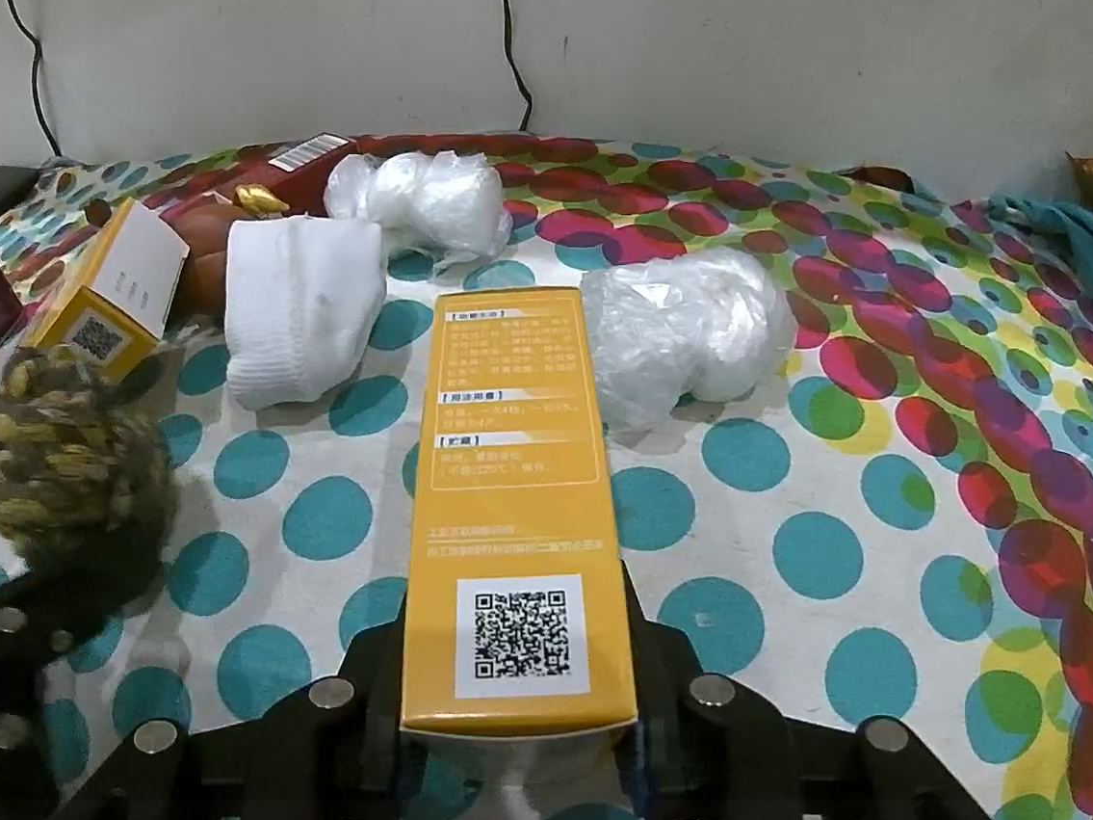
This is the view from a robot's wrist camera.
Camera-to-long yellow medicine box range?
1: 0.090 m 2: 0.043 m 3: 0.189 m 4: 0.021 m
1

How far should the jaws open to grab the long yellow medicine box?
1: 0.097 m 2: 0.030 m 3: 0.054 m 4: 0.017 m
2

